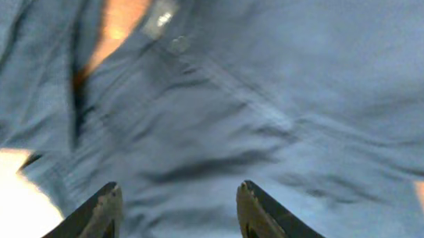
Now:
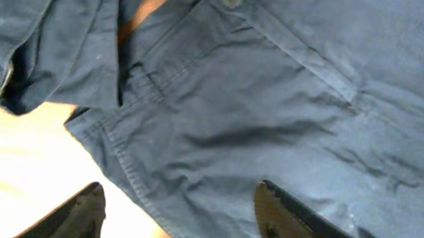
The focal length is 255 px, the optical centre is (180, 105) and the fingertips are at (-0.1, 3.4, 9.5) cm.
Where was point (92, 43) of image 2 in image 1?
[45, 92]
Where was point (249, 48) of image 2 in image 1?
[195, 89]
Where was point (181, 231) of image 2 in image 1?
out of view
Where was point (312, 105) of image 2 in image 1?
[256, 136]
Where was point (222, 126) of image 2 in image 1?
[175, 162]
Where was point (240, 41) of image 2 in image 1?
[187, 83]
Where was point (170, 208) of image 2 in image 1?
out of view
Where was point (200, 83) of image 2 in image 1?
[152, 122]
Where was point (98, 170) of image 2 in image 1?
[57, 213]
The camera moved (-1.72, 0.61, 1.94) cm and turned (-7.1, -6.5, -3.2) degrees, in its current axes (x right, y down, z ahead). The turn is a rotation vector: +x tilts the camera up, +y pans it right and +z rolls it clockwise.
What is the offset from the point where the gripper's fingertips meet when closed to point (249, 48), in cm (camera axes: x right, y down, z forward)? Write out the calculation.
Match in image 1: (195, 89)
Lens distortion: small
Corrected for the turn = (195, 89) rotated by (7.1, 6.5, 3.2) degrees = (227, 58)
Disparity in x = 227 - 249 = -22 px
Pixels from centre = 227 - 180 = 47 px
Depth = (focal length × move right - pixels from centre × move ahead) / disparity = (255 × (-1.72) - 47 × 1.94) / (-22) = (-438.6 - 91.18) / (-22) = -529.78 / (-22) = 24.1 cm
Right of the camera = (x - centre x) × depth / focal length = (249 - 180) × 24.1 / 255 = 6.5 cm
Down from the camera = (y - centre y) × depth / focal length = (48 - 105) × 24.1 / 255 = -5.4 cm
Offset = (right, down, depth) - fingertips = (6.5, -5.4, 24.1) - (-0.1, 3.4, 9.5) = (6.6, -8.8, 14.6) cm
Between the fingers? no
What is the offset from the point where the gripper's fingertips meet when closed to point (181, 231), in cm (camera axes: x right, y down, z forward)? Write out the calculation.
Match in image 1: out of view, so can't triangulate
Depth by eye ≈ 24.8 cm
Right of the camera = (x - centre x) × depth / focal length = (181 - 180) × 24.8 / 255 = 0.1 cm
Down from the camera = (y - centre y) × depth / focal length = (231 - 105) × 24.8 / 255 = 12.3 cm
Offset = (right, down, depth) - fingertips = (0.1, 12.3, 24.8) - (-0.1, 3.4, 9.5) = (0.2, 8.9, 15.3) cm
Between the fingers? no
